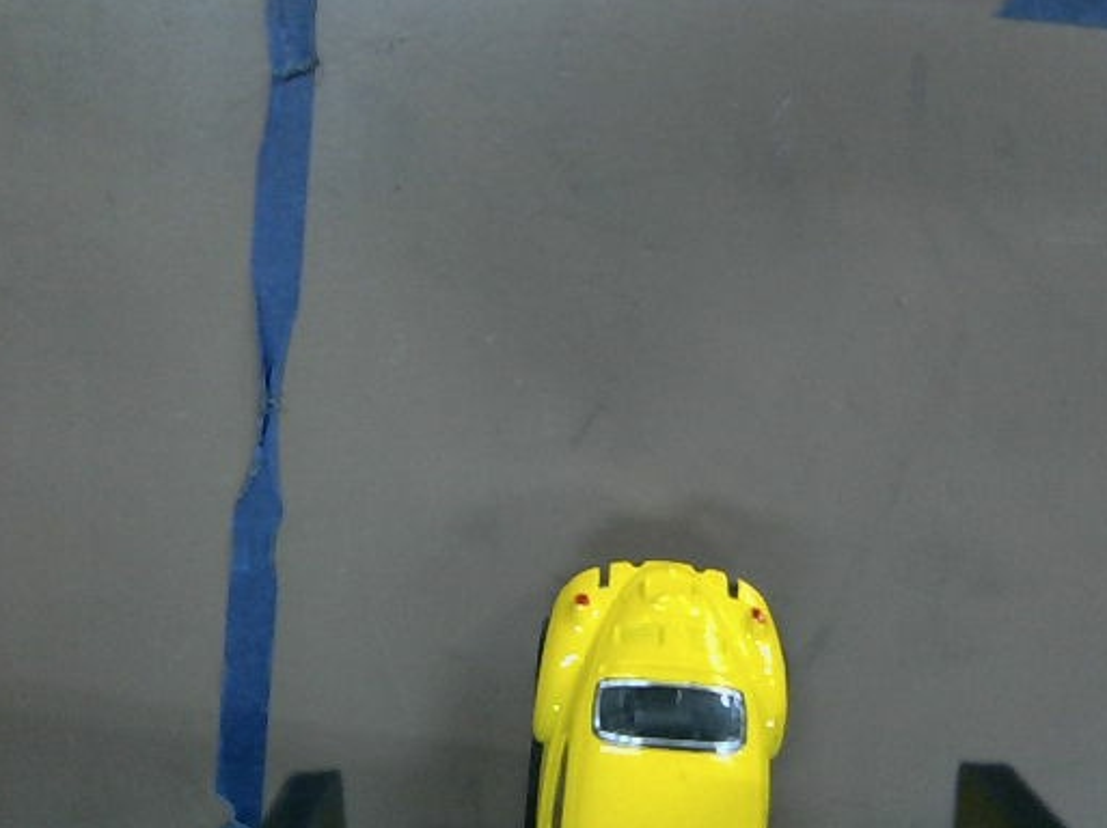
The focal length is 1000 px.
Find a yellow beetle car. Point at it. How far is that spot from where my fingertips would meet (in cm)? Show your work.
Where the fingertips would meet: at (646, 799), depth ≈ 16.0 cm
Yellow beetle car: at (659, 716), depth ≈ 16.8 cm
Ahead = object depth - fingertip depth = 16.8 - 16.0 = 0.8 cm
Right of the fingertips ≈ 0.3 cm
Down from the fingertips ≈ -1.1 cm
Total distance = sqrt(ahead^2 + right^2 + down^2) = sqrt(0.8^2 + 0.3^2 + (-1.1)^2) = 1.4 cm
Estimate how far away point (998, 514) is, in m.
0.199
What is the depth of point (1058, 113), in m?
0.191
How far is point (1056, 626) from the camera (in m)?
0.201
